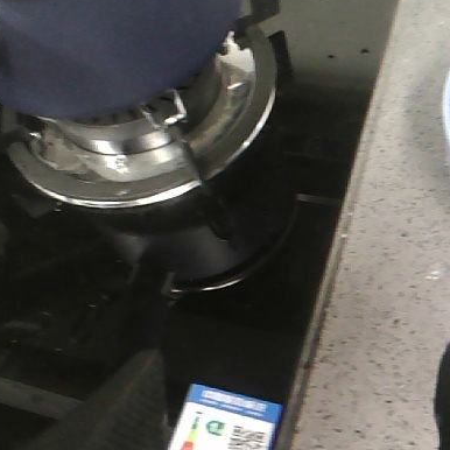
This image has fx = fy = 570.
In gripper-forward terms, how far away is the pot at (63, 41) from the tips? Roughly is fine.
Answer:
6 in along the approach axis.
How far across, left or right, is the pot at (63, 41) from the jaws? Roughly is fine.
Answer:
About 4 in to the left, I think.
